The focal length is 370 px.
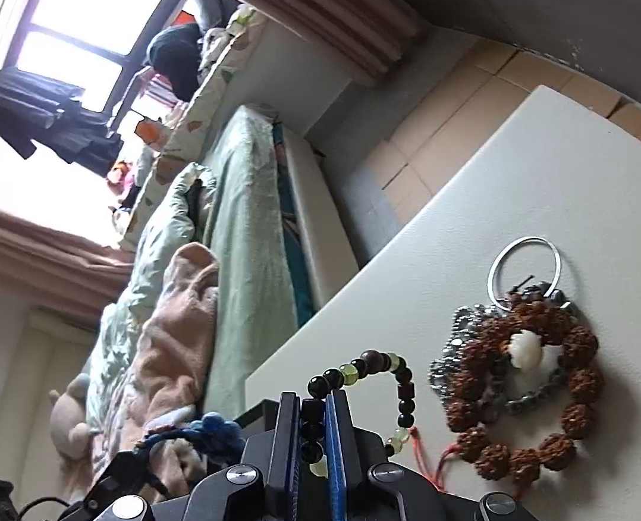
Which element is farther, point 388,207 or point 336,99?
point 336,99

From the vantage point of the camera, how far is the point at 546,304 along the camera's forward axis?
0.152 m

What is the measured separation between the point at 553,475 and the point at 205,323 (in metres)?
0.528

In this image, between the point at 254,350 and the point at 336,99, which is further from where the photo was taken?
the point at 336,99

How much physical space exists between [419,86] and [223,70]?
32.75 inches

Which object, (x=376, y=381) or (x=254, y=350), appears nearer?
(x=376, y=381)

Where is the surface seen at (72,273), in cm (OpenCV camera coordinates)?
(-146.9, 3.2, 182.0)

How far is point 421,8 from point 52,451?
2.927 meters

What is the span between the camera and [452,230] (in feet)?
0.849

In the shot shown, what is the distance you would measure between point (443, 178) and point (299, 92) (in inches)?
36.86

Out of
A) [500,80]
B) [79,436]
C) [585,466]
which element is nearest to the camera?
[585,466]

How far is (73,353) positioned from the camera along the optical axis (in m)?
2.021

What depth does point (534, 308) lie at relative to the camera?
0.154 meters

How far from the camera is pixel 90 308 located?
6.647 feet

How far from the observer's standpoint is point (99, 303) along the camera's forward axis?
2019 millimetres

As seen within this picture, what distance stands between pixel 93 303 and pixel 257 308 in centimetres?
199.4

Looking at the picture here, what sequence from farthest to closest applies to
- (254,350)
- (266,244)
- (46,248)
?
(46,248) → (266,244) → (254,350)

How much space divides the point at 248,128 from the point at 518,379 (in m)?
1.192

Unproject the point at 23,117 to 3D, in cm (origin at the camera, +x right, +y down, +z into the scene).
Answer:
(-167.8, -90.8, 147.9)

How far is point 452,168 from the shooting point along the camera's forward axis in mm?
941

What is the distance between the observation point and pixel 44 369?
1821 mm

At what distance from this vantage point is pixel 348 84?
1589mm

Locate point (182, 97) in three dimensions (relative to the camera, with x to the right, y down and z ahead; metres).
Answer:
(-0.692, -0.860, 1.661)
